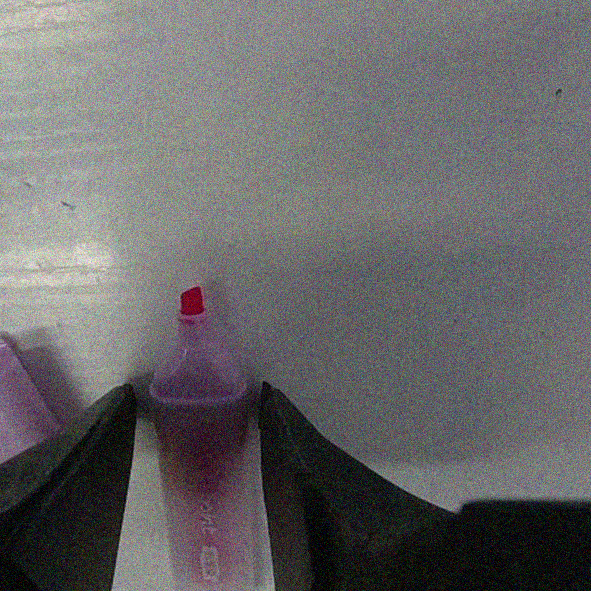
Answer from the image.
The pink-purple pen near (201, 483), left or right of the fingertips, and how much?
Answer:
Roughly 0.2 cm to the right.
